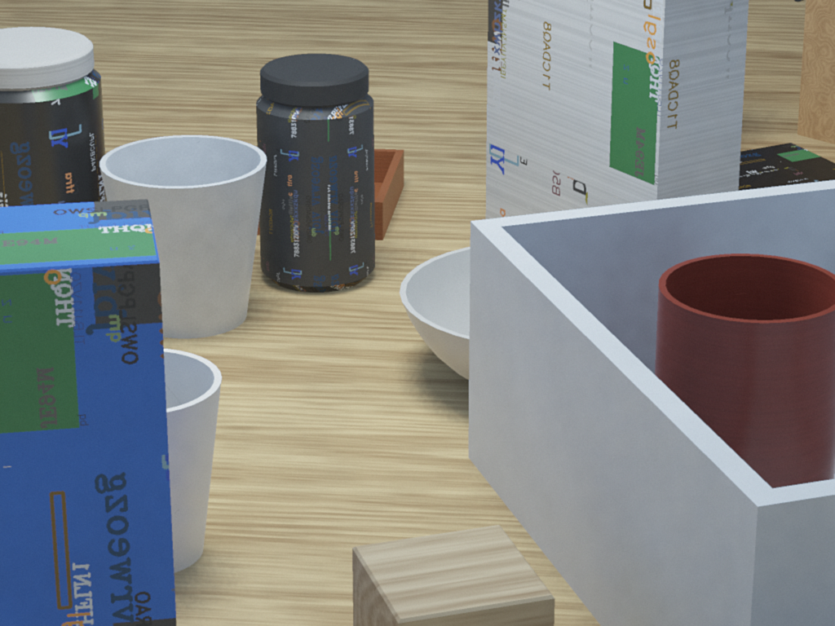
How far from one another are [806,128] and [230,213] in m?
0.506

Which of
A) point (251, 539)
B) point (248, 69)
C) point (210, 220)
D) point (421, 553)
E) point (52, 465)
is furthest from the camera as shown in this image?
point (248, 69)

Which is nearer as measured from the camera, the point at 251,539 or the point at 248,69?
the point at 251,539

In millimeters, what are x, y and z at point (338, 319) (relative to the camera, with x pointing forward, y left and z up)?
(1260, 43, -3)

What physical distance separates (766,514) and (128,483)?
0.230m

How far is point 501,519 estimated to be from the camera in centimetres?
104.1

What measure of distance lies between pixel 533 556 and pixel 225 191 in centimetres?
29.6

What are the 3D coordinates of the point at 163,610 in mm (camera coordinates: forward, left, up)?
(860, 95, -111)

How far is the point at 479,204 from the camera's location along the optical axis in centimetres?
143.3

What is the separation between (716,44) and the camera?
1240mm

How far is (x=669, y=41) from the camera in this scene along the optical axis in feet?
4.002

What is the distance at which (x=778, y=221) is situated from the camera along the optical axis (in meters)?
1.093

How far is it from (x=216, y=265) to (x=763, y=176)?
39.9 centimetres

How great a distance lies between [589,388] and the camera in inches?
36.75

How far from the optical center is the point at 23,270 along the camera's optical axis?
0.801m

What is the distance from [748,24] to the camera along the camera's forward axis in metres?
1.822
